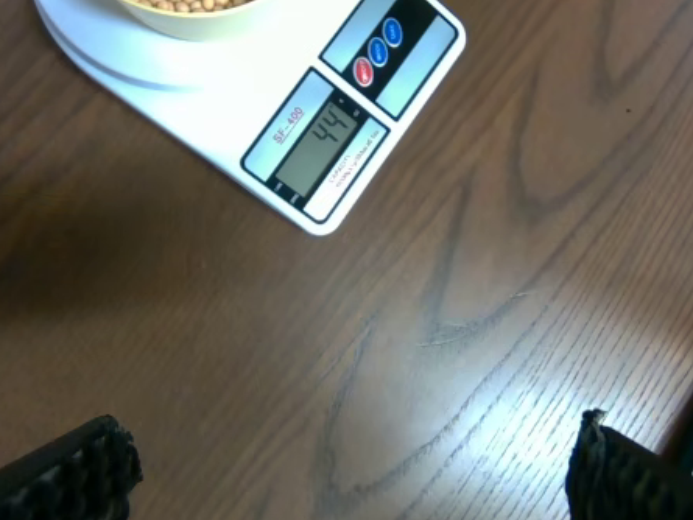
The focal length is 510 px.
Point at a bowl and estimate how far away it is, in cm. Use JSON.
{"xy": [234, 22], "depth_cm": 22.6}
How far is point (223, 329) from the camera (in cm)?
28.2
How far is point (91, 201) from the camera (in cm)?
27.5
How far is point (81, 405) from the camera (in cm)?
27.0
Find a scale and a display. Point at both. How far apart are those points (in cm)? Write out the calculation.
Scale: at (293, 100), depth: about 27.1 cm
Display: at (330, 128), depth: about 27.7 cm
Gap across the image: about 2.4 cm
Depth gap = 27.7 - 27.1 = 0.6 cm
Straight-line distance = sqrt(gap across the image^2 + depth gap^2) = sqrt(2.4^2 + 0.6^2) = 2.5 cm
